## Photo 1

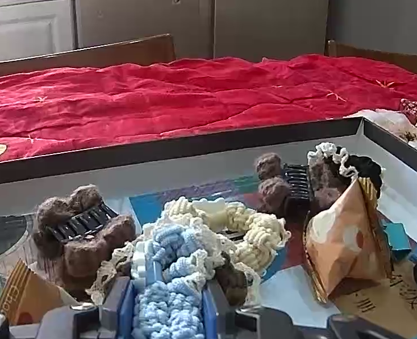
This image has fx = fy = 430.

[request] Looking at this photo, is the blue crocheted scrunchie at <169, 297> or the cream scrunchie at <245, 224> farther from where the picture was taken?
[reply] The cream scrunchie
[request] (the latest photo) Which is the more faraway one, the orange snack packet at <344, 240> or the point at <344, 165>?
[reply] The point at <344, 165>
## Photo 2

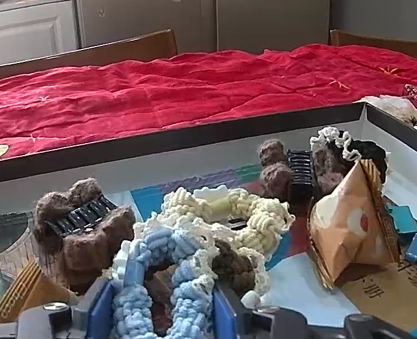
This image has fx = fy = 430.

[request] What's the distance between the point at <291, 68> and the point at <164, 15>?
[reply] Approx. 0.905 metres
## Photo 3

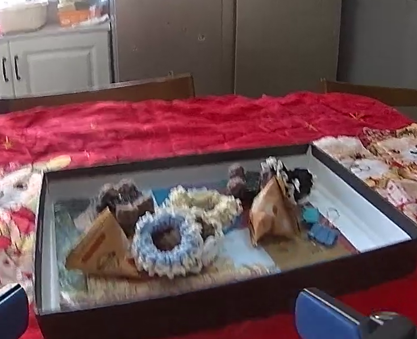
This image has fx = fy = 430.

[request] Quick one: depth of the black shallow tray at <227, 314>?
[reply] Approx. 0.289 metres
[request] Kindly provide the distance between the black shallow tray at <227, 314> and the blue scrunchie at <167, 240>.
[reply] Approx. 0.093 metres
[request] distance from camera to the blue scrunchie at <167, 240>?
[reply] Approx. 0.356 metres
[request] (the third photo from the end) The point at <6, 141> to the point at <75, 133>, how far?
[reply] Approx. 0.066 metres
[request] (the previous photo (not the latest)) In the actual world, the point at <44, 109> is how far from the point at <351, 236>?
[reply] Approx. 0.338 metres
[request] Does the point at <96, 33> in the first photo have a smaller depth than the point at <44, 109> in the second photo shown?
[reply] Nope
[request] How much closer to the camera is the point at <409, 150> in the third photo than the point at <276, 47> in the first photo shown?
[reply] 0.896 metres
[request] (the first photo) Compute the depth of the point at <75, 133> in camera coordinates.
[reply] Approx. 0.381 metres
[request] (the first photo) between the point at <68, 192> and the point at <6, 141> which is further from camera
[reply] The point at <6, 141>
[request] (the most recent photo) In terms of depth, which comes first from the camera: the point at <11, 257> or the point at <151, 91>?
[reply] The point at <11, 257>
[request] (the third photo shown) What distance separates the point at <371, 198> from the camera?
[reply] Approx. 0.411 metres
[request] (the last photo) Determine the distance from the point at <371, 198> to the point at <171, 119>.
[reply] Approx. 0.375 metres
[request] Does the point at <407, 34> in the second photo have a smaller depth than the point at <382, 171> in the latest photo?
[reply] Nope
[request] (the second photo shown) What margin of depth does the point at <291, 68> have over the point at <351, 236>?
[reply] Approx. 0.358 metres
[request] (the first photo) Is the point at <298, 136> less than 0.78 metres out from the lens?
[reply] Yep
